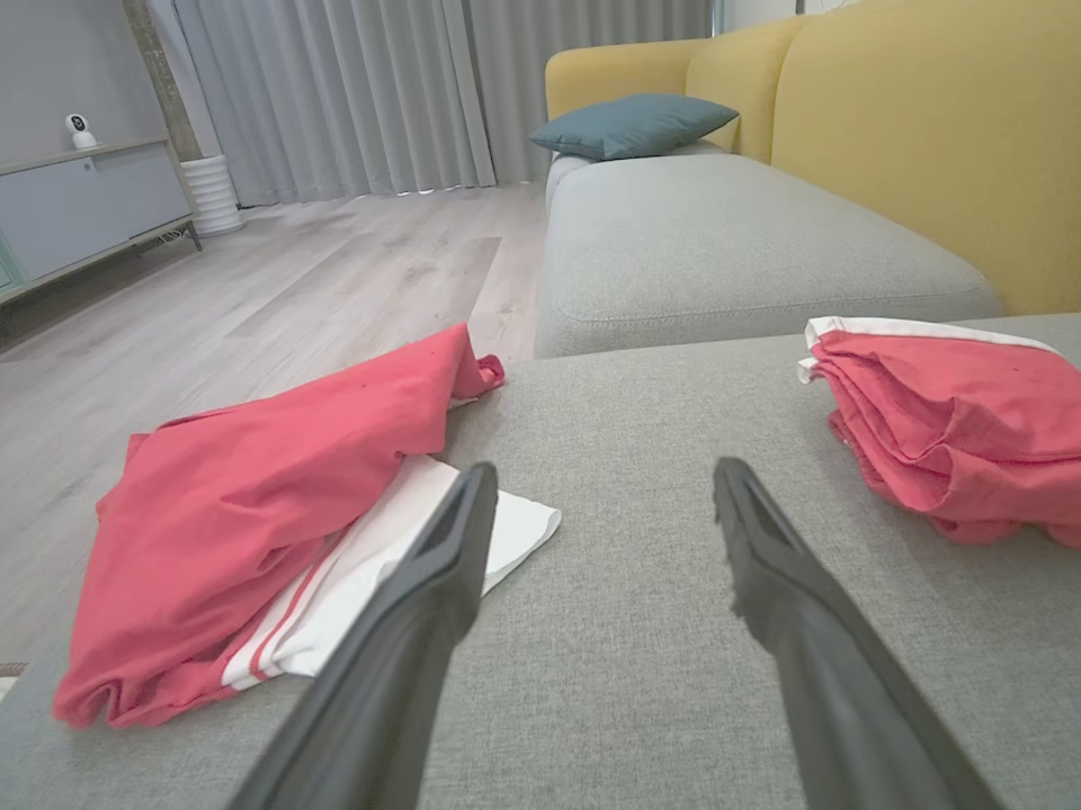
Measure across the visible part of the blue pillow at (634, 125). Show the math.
True span ≈ 64.0 cm
Endpoints: (531, 136), (735, 116)
Apparent span = √((735 - 531)² + (136 - 116)²) = 205 px
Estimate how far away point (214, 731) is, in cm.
20.6
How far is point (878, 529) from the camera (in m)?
0.26
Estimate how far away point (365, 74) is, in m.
3.14
